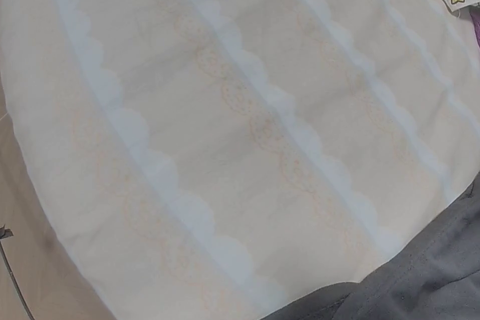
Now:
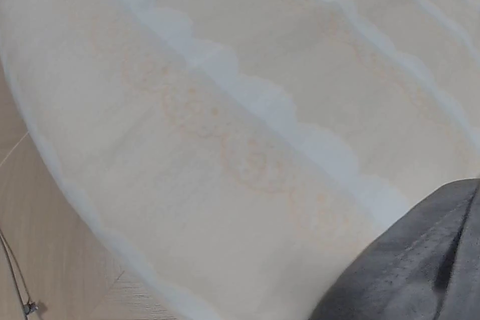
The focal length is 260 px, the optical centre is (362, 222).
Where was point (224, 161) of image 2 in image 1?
[162, 258]
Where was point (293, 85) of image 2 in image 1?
[216, 200]
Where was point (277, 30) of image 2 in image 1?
[213, 143]
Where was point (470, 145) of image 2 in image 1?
[367, 247]
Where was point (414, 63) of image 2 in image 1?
[334, 168]
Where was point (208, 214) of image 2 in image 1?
[150, 291]
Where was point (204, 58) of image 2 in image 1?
[153, 171]
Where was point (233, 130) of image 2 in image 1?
[169, 236]
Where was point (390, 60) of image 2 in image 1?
[309, 169]
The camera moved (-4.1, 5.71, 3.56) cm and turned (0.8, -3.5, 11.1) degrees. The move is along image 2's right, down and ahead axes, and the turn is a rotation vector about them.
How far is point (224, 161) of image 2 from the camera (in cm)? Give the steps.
In image 1: (162, 258)
Lens distortion: too large to triangulate
Estimated depth: about 7.7 cm
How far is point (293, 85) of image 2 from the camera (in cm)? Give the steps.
In image 1: (216, 200)
Lens distortion: too large to triangulate
Estimated depth: about 9.1 cm
